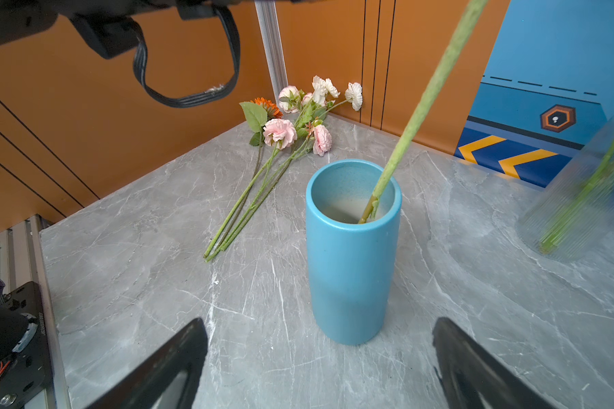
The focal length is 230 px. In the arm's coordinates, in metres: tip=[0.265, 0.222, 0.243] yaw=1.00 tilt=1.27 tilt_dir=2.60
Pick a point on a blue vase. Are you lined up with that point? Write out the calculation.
Blue vase: at (351, 250)
Where the gripper would land, going straight down: (336, 405)
Gap right in the image ≈ 0.021 m
Gap up in the image ≈ 0.058 m
Image right, in the arm's axes = (cos(yaw), sin(yaw)) = (cos(1.00), sin(1.00)) = (0.540, 0.841)
Image up, in the arm's axes = (-sin(yaw), cos(yaw)) = (-0.841, 0.540)
Move = gap right × image right + gap up × image up = 0.021 × (0.540, 0.841) + 0.058 × (-0.841, 0.540) = (-0.037, 0.049) m
New position = tip + move = (0.265, 0.222) + (-0.037, 0.049) = (0.228, 0.271) m
Distance to move = √((-0.037)² + 0.049²) = 0.061 m
Lined up (within 0.02 m)? 0.061 ≥ 0.02, so no
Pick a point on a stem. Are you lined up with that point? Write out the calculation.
Stem: at (380, 185)
Where the gripper would land, going straight down: (336, 405)
Gap right in the image ≈ 0.042 m
Gap up in the image ≈ 0.078 m
Image right, in the arm's axes = (cos(yaw), sin(yaw)) = (cos(1.00), sin(1.00)) = (0.540, 0.841)
Image up, in the arm's axes = (-sin(yaw), cos(yaw)) = (-0.841, 0.540)
Move = gap right × image right + gap up × image up = 0.042 × (0.540, 0.841) + 0.078 × (-0.841, 0.540) = (-0.043, 0.077) m
New position = tip + move = (0.265, 0.222) + (-0.043, 0.077) = (0.222, 0.299) m
Distance to move = √((-0.043)² + 0.077²) = 0.088 m
Lined up (within 0.02 m)? 0.088 ≥ 0.02, so no
